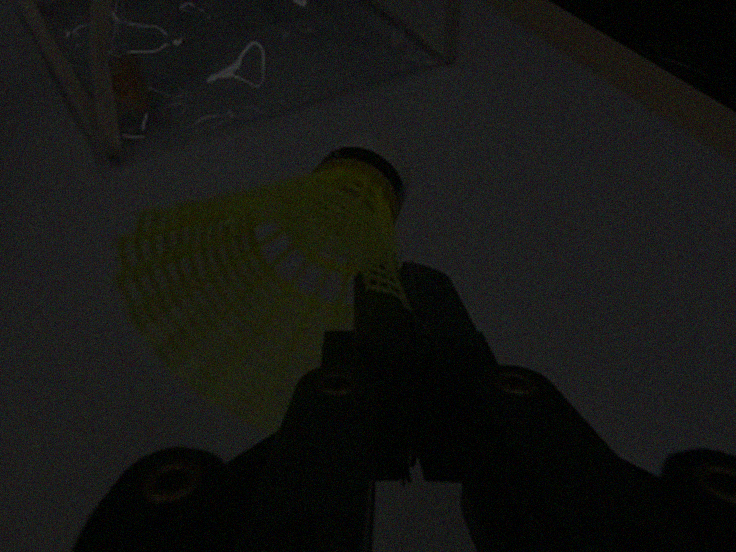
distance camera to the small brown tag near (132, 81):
0.281 metres
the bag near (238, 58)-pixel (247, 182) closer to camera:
pixel (247, 182)
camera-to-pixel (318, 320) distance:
0.158 metres
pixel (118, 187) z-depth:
0.267 metres
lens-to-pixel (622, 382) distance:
0.221 metres
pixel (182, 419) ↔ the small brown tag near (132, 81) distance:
0.198 metres
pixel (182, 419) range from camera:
0.195 metres
